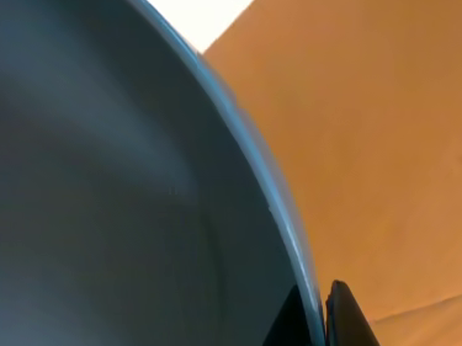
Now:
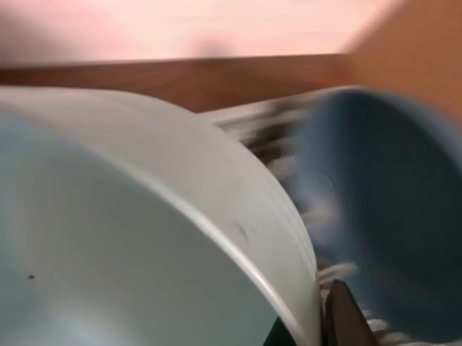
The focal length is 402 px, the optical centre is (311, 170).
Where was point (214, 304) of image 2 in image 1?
out of view
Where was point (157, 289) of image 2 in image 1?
out of view
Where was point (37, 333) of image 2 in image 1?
out of view
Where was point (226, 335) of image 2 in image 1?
out of view
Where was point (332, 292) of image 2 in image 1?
on the gripper
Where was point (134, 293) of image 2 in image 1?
out of view
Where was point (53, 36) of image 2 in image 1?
out of view
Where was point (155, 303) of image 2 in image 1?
out of view
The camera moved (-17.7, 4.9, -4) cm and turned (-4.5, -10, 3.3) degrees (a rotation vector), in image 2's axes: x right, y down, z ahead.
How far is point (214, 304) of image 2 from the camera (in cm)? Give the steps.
In image 1: out of view, so can't triangulate
Estimated depth ≈ 14.0 cm
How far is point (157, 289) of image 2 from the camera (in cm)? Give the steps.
In image 1: out of view, so can't triangulate
Estimated depth ≈ 14.4 cm
